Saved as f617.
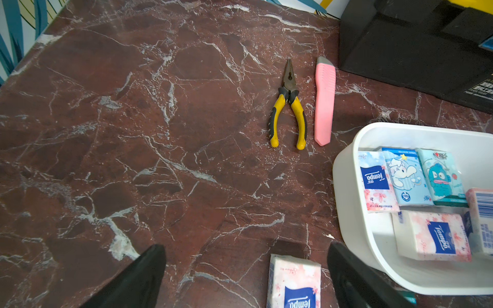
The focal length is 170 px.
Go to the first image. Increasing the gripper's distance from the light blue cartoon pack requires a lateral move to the left.
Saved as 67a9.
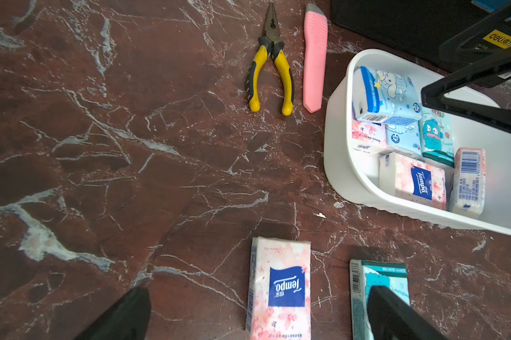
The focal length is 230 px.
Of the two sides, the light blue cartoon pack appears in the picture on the right.
